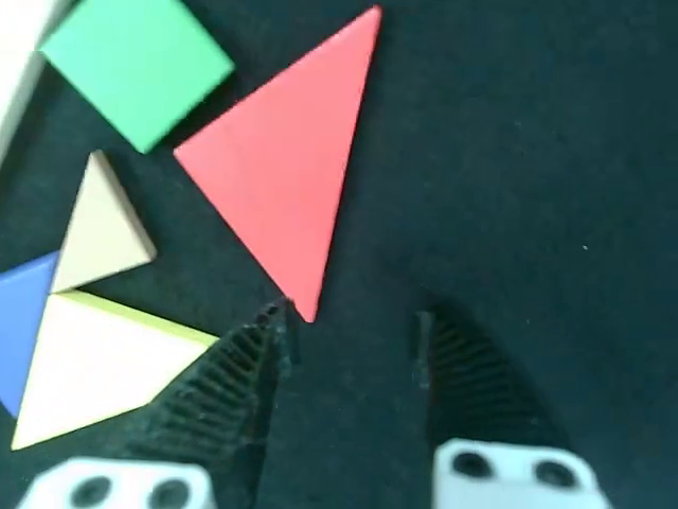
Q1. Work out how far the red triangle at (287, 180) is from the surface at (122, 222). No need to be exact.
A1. 0.05 metres

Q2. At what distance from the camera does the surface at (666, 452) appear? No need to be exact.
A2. 0.21 metres

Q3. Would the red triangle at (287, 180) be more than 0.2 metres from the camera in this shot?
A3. no

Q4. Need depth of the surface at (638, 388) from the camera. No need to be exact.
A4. 0.19 metres

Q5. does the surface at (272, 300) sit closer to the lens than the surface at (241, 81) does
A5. no

